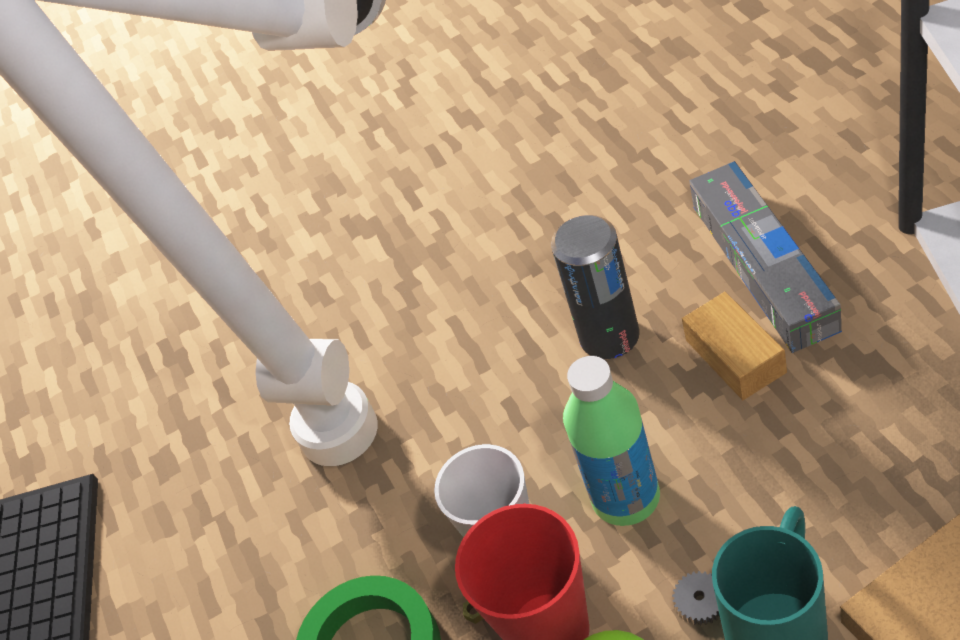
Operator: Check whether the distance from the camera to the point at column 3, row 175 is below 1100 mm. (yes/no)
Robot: no
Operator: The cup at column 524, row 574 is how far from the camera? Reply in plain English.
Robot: The cup at column 524, row 574 sits 940 mm from the camera.
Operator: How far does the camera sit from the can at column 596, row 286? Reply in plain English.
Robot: The can at column 596, row 286 has a depth from the camera of 1010 mm.
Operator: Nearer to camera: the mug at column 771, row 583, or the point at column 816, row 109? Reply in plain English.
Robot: Looking at the mug at column 771, row 583 and the point at column 816, row 109, what sits nearer the lens is the mug at column 771, row 583.
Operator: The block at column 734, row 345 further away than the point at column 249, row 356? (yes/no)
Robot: no
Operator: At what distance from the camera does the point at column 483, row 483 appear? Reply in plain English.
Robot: The point at column 483, row 483 has a depth from the camera of 982 mm.
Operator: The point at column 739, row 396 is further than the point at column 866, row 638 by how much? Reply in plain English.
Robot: The offset in depth of the point at column 739, row 396 relative to the point at column 866, row 638 is 165 mm.
